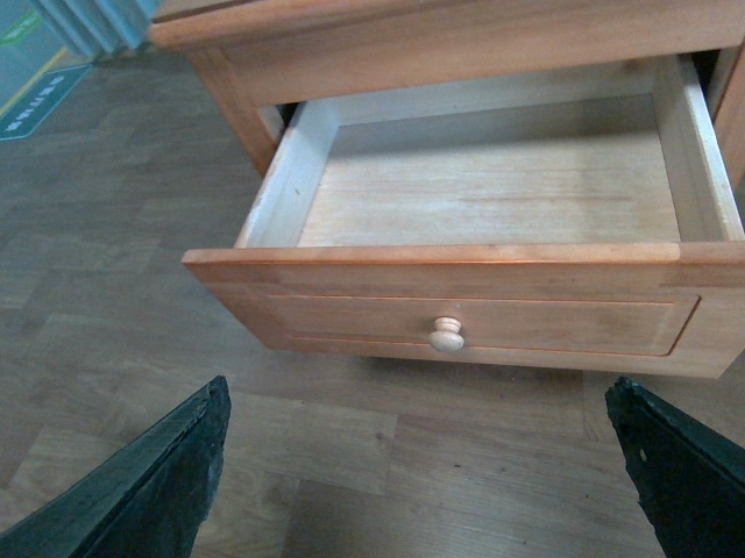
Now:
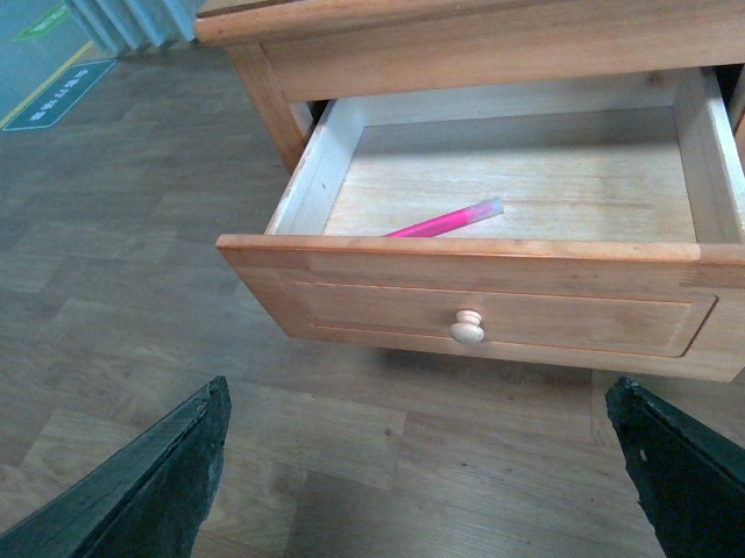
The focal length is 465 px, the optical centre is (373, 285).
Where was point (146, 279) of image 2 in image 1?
[129, 289]
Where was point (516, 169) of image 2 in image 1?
[494, 165]
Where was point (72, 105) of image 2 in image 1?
[49, 113]
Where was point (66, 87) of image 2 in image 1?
[42, 95]
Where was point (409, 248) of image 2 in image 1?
[379, 257]
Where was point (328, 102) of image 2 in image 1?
[298, 105]
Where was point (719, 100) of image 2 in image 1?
[697, 87]
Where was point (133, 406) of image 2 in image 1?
[121, 420]
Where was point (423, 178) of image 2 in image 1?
[400, 178]
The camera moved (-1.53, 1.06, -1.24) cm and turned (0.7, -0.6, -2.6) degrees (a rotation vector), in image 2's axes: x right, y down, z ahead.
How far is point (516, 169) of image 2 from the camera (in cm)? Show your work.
Match in image 1: (494, 165)
Lens distortion: small
With the camera's turn undone = (494, 165) rotated by (-0.7, 0.6, 2.6) degrees = (504, 176)
Shift in x = 504 - 516 = -12 px
Pixels from centre = 504 - 373 = 131 px
Depth = (focal length * move right - pixels from centre * move ahead) / shift = (465 * (-1.53) - 131 * (-1.24)) / (-12) = (-711.45 - (-162.44)) / (-12) = -549.01 / (-12) = 45.8 cm
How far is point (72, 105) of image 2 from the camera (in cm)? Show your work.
Match in image 1: (49, 113)
Lens distortion: small
With the camera's turn undone = (49, 113) rotated by (-0.7, 0.6, 2.6) degrees = (66, 106)
Shift in x = 66 - 72 = -6 px, too small to triangulate
Estimated depth ~ 157.7 cm
